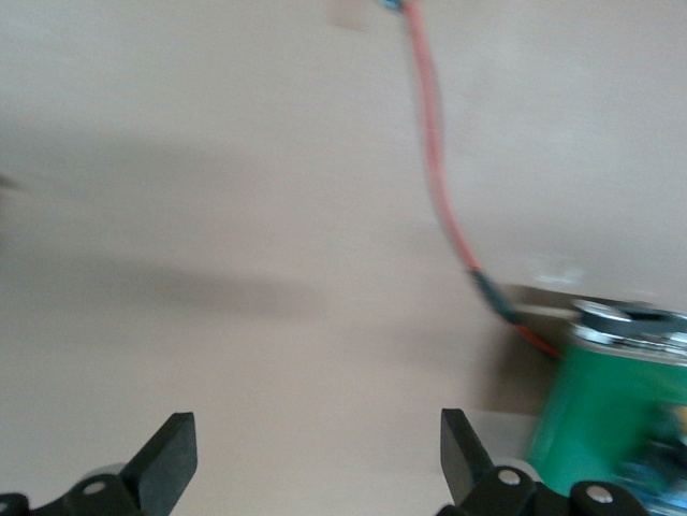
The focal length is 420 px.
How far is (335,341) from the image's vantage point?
1.068 feet

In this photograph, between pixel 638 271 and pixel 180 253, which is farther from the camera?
pixel 638 271

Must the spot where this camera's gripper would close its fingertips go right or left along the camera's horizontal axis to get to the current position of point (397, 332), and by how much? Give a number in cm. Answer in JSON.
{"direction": "right", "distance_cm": 5.1}

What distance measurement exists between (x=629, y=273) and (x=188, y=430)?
352 mm

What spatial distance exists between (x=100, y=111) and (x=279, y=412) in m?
0.251

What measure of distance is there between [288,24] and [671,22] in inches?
10.27

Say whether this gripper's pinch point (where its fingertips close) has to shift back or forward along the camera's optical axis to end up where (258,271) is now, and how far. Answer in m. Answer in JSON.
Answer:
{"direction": "forward", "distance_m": 0.137}

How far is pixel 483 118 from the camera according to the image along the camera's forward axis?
0.288m

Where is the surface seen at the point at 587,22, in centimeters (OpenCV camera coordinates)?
(16.2, -16.2, 27.7)

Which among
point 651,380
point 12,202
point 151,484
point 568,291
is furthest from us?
point 568,291

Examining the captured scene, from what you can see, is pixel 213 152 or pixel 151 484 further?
pixel 213 152

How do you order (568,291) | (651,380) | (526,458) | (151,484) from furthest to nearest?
1. (568,291)
2. (526,458)
3. (651,380)
4. (151,484)

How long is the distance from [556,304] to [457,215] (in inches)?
4.66

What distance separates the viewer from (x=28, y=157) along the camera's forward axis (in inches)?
10.23

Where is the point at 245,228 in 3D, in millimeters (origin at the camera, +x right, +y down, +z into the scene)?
(-71, -24, 291)

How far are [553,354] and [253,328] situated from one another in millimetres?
249

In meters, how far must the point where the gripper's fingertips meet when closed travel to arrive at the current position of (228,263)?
0.164

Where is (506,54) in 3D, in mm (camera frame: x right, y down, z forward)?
(107, -140, 277)

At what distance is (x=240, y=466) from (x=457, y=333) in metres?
0.213

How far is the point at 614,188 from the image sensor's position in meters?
0.316

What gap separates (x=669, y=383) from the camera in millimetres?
291

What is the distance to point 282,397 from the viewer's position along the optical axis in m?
0.335

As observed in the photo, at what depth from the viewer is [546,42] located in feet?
0.912

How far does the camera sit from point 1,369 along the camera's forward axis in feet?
0.980

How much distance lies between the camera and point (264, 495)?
0.362 m

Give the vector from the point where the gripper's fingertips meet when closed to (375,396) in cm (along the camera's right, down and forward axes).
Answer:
(3.4, 4.8, 18.1)

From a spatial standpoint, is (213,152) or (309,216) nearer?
(213,152)
